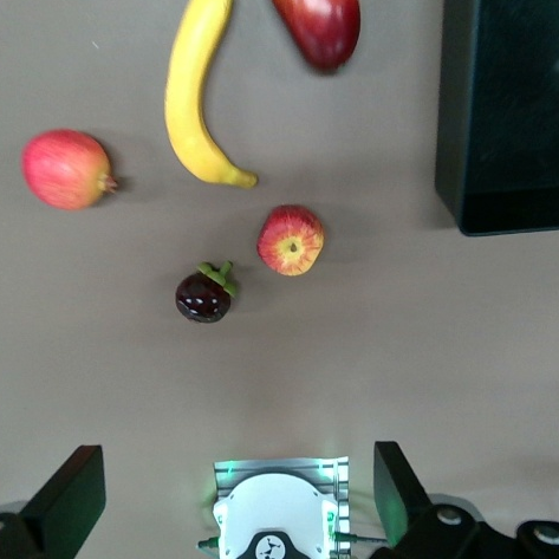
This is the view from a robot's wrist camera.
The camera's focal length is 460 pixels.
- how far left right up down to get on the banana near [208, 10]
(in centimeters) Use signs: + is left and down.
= [4.4, -27.4]
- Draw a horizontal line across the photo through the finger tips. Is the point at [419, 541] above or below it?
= below
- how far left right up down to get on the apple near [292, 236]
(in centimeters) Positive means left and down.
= [-3.1, -7.9]
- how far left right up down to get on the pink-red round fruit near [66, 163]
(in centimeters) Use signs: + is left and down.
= [17.6, -14.6]
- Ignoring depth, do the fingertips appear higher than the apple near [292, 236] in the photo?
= no
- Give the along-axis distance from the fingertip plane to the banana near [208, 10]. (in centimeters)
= 25.1
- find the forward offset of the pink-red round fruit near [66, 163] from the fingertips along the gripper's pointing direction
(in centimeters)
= 26.5
